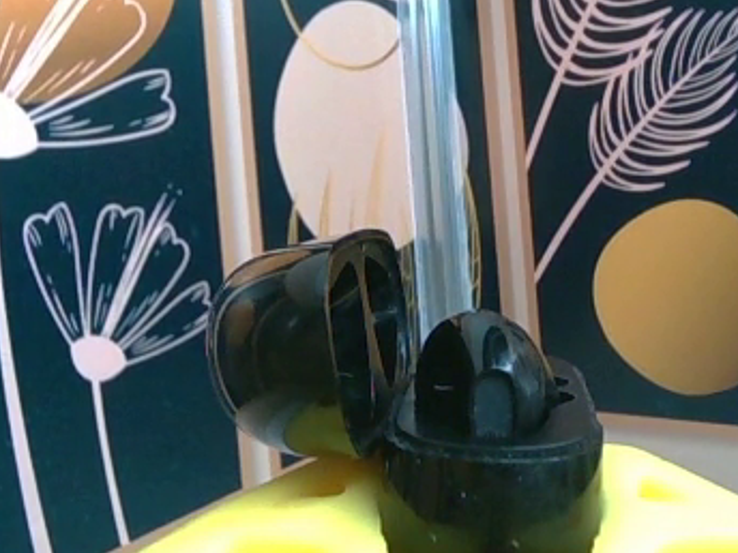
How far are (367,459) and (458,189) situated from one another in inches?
31.81

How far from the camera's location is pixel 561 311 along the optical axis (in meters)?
0.837

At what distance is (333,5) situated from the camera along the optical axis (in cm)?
78.8

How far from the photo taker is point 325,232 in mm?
789

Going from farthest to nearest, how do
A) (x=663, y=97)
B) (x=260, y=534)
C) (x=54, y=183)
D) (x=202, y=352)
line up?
1. (x=663, y=97)
2. (x=202, y=352)
3. (x=54, y=183)
4. (x=260, y=534)

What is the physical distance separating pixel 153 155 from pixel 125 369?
0.512 feet

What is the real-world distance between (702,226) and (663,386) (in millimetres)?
157

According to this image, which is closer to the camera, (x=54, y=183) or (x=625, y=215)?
(x=54, y=183)

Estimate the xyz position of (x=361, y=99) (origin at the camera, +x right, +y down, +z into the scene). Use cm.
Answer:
(-0.7, -17.3, 82.4)

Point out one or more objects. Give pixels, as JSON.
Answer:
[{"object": "case", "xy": [494, 453]}]

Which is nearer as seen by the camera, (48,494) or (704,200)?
(48,494)

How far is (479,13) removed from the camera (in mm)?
841

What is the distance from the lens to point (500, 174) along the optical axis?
858mm

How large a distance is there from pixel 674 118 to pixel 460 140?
0.758 feet

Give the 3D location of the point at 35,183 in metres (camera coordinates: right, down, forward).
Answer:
(-0.215, -0.062, 0.578)

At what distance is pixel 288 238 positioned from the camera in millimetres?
753

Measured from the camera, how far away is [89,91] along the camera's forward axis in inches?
23.77

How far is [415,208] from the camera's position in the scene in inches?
35.08
